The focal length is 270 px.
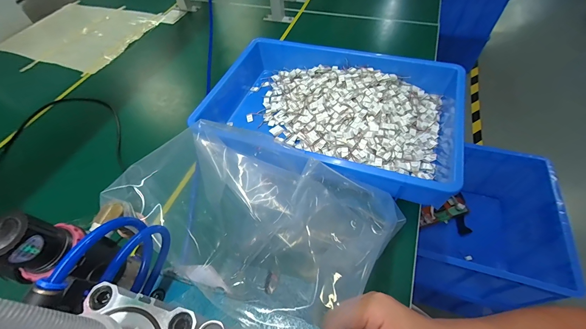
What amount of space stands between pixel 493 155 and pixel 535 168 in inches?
4.54

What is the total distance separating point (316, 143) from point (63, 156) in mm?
560

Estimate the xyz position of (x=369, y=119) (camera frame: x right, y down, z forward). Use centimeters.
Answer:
(14.0, -8.3, 50.0)

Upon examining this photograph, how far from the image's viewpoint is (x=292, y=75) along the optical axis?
24.10 inches

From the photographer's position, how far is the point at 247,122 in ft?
1.843

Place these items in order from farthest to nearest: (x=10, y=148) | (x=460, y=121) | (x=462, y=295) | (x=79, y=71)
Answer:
(x=462, y=295), (x=79, y=71), (x=10, y=148), (x=460, y=121)

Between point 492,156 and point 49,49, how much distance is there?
4.508 ft

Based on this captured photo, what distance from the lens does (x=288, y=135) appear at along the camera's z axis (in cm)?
52.4

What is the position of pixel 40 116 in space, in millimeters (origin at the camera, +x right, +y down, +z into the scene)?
(-555, -105, 601)

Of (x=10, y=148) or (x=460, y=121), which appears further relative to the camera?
(x=10, y=148)

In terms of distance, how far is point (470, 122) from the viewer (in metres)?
1.526

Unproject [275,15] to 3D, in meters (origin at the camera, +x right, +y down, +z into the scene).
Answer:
(-0.050, -0.439, 0.801)

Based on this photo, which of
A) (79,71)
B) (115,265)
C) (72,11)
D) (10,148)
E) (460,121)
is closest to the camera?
(115,265)

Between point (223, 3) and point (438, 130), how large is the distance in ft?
2.686

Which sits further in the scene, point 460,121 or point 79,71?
point 79,71

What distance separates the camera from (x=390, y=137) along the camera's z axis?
1.582 feet

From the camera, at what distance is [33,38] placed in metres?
0.840

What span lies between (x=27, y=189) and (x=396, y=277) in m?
0.706

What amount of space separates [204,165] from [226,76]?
27.1cm

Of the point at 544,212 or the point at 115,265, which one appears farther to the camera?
the point at 544,212

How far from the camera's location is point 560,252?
75.4 centimetres

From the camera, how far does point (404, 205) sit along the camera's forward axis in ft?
1.434

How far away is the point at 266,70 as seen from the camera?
656mm
